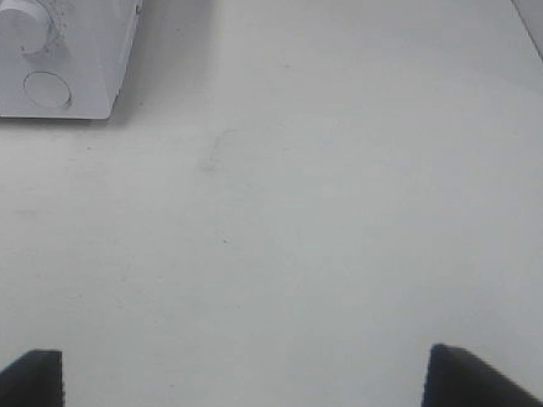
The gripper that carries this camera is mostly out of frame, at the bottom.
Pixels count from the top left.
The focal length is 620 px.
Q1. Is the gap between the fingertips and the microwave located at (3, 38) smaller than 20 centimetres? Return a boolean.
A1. false

